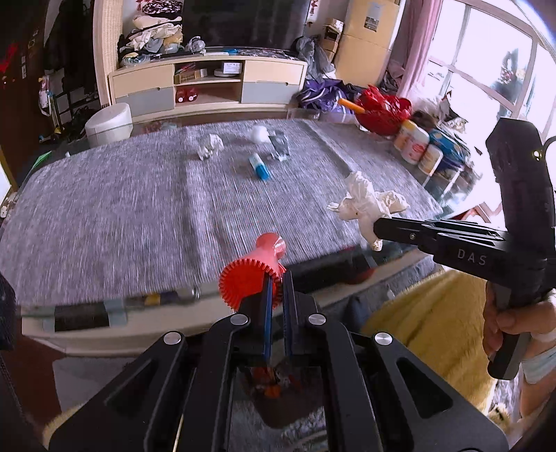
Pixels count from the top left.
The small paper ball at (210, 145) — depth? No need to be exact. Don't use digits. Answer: thirty-five centimetres
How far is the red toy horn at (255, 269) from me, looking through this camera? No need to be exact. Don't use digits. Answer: eleven centimetres
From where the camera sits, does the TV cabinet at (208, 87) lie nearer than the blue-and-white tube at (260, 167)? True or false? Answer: false
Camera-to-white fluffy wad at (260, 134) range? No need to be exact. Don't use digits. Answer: forty centimetres
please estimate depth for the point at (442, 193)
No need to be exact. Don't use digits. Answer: forty-six centimetres
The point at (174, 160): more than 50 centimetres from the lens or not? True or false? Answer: false
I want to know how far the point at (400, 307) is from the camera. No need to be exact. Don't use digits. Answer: thirty-eight centimetres
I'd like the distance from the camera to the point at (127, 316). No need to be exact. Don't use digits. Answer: thirty centimetres
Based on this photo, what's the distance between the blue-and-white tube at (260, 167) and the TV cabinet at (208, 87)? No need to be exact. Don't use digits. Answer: one hundred sixty-five centimetres
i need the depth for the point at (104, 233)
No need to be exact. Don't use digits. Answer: twenty-three centimetres
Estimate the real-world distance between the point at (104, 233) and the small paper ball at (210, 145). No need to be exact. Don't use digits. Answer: twenty-three centimetres
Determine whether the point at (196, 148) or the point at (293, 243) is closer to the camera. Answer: the point at (293, 243)
